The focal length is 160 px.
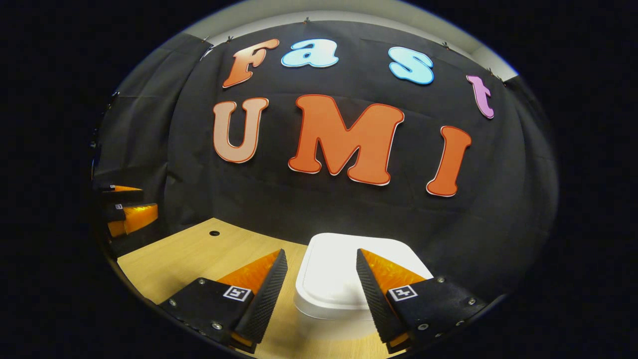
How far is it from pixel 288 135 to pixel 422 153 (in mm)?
461

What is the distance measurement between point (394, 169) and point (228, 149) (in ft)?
2.132

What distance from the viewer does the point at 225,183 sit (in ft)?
2.141

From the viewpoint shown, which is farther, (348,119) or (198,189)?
(198,189)

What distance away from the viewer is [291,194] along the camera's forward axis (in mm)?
596

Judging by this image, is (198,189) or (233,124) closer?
(233,124)

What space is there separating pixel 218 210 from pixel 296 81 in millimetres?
790

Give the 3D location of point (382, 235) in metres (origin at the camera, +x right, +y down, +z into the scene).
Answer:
(0.254, 0.235, 0.586)

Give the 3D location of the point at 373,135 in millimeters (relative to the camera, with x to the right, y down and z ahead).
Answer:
(166, -173, 455)

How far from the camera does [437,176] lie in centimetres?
45.3

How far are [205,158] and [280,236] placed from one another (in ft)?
1.894

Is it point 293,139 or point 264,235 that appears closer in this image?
point 293,139

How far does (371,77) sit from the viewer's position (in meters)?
0.386

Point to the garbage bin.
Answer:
[349,284]

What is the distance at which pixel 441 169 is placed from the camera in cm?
44.1

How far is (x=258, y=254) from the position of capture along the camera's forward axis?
0.558m

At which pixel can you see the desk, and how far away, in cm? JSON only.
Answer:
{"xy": [199, 255], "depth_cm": 42.3}

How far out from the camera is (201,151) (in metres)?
0.607

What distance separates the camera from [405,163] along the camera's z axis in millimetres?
467
